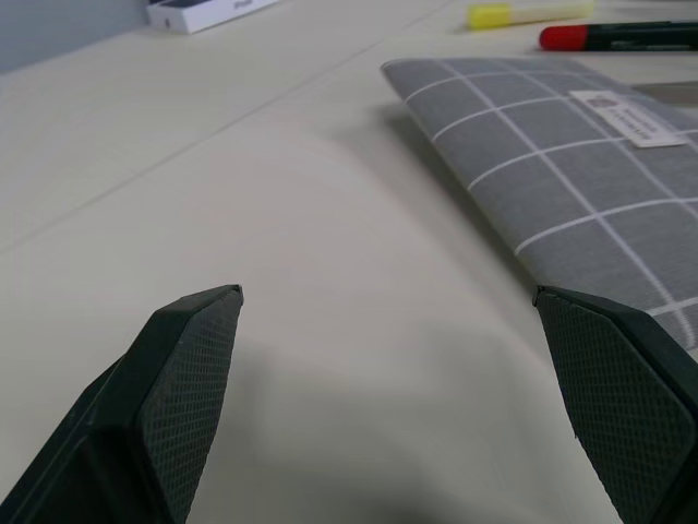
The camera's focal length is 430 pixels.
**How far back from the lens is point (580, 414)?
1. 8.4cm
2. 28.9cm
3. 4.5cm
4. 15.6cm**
1

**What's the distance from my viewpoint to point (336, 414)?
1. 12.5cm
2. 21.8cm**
1

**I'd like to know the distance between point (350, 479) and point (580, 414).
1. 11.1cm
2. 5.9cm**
2

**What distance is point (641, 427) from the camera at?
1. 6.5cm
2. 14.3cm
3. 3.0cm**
1

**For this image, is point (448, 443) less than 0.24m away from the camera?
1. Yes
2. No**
1

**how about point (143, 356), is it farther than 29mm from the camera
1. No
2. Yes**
2

